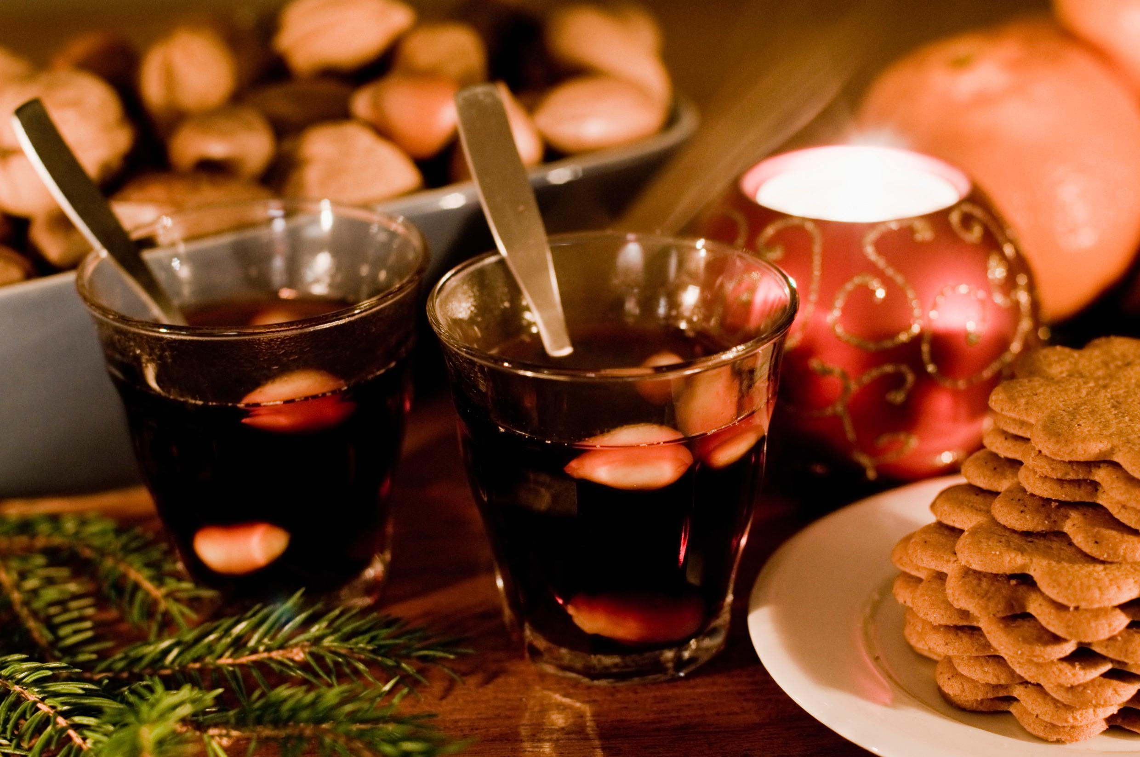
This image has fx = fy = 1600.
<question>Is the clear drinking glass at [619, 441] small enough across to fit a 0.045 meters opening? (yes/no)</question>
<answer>No</answer>
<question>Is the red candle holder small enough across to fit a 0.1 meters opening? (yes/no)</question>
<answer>Yes</answer>
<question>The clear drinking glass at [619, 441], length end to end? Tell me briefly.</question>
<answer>At its longest, the clear drinking glass at [619, 441] measures roughly 0.092 meters.</answer>
